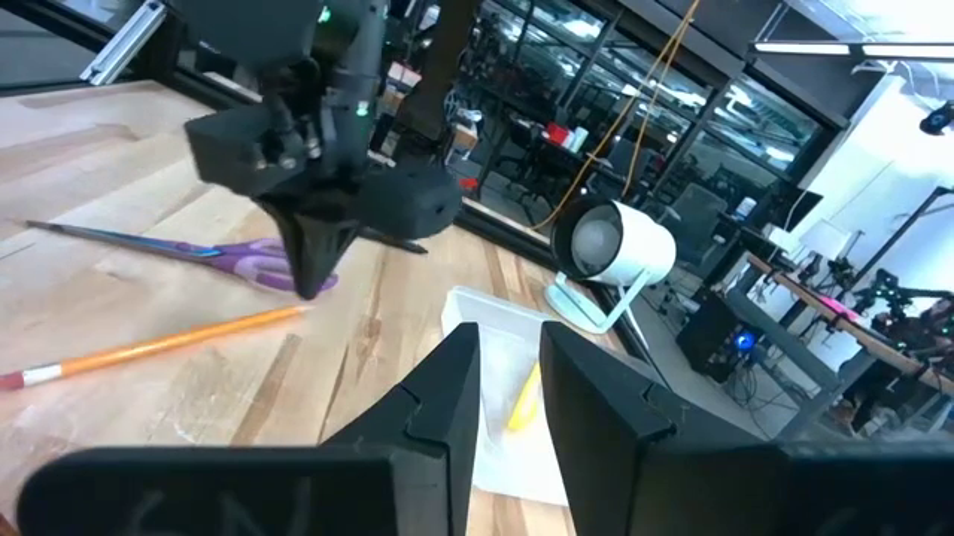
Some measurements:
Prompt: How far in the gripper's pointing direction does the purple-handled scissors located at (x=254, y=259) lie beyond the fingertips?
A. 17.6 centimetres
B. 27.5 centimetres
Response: B

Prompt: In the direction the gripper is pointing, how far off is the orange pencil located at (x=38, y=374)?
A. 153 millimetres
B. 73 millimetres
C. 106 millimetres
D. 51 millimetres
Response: C

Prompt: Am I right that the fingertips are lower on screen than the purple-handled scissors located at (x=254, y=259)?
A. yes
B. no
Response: A

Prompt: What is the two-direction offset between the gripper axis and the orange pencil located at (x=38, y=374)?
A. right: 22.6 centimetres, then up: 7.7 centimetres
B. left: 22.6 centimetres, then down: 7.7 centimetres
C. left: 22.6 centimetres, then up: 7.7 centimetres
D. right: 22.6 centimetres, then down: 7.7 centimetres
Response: B

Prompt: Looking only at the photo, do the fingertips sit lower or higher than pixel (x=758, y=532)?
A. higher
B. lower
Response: A

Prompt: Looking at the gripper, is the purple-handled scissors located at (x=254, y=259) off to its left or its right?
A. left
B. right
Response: A

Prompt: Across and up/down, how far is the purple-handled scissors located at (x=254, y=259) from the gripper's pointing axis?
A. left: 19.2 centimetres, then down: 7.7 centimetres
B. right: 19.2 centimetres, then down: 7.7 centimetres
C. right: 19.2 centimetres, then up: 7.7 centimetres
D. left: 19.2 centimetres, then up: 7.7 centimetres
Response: A

